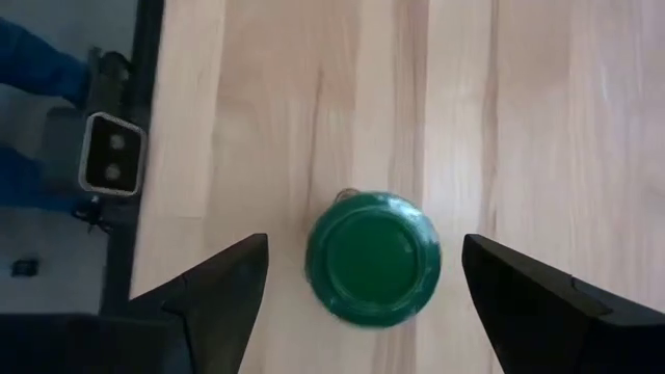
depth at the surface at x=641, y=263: 8.2 inches.
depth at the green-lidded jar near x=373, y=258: 4.3 inches.
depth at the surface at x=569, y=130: 8.6 inches.
